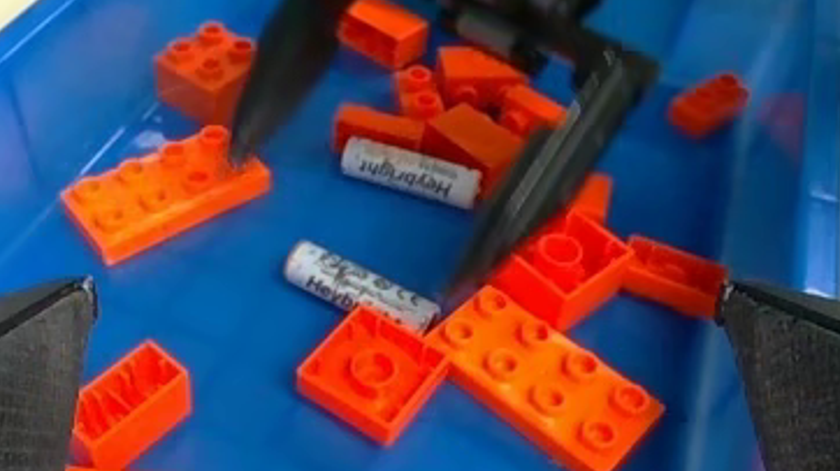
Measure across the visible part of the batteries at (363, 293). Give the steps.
Physical size ≈ 4.7 cm
Endpoints: (287, 256), (428, 326)
Size in pixels = √((428 − 287)² + (326 − 256)²) = 157 px
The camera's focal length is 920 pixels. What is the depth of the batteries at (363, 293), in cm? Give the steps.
Depth = focal length × physical size / size in pixels = 920 × 4.7 / 157 = 27.5 cm
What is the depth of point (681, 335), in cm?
26.3
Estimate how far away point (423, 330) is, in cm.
25.4
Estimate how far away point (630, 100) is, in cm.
24.5
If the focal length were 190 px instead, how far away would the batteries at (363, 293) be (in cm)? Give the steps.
Depth = focal length × physical size / size in pixels = 190 × 4.7 / 157 = 5.7 cm
